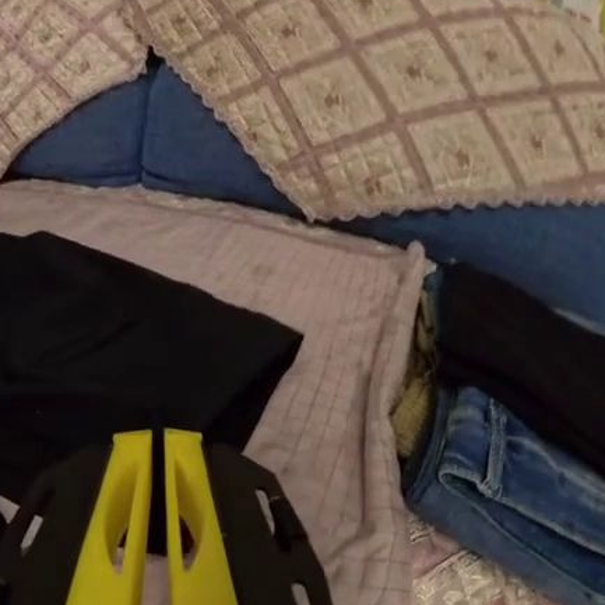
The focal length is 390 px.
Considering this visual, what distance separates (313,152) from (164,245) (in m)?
0.31

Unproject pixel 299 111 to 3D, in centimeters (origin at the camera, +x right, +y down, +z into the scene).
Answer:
(1.5, -34.0, 69.9)

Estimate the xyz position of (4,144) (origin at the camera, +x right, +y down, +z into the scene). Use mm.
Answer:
(-664, -452, 777)

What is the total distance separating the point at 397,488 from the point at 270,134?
62.0cm

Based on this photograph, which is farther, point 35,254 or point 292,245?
point 292,245

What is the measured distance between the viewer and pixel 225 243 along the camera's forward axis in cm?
63.8

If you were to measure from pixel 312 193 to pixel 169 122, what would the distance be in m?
0.33

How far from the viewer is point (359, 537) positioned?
0.26 m

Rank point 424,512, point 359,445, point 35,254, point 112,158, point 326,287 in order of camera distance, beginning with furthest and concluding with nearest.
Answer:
point 112,158 → point 326,287 → point 35,254 → point 359,445 → point 424,512

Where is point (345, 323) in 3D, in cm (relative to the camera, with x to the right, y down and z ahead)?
(5.4, 2.4, 50.6)

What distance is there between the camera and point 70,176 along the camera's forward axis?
0.83 metres

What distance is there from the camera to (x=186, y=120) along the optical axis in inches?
29.70

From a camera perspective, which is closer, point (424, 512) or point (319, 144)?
point (424, 512)

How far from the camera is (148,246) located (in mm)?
588

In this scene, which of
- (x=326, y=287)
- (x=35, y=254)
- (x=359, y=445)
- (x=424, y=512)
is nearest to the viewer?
(x=424, y=512)

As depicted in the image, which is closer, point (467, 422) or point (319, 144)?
point (467, 422)

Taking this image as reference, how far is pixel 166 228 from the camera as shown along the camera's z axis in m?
0.66

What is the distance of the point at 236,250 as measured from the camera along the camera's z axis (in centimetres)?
62.2

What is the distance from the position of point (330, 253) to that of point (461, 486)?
0.47 m

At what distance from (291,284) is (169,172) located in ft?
1.40

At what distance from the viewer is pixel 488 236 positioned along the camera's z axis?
0.68 meters

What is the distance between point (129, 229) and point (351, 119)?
42.4 cm

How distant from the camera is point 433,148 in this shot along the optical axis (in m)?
0.68
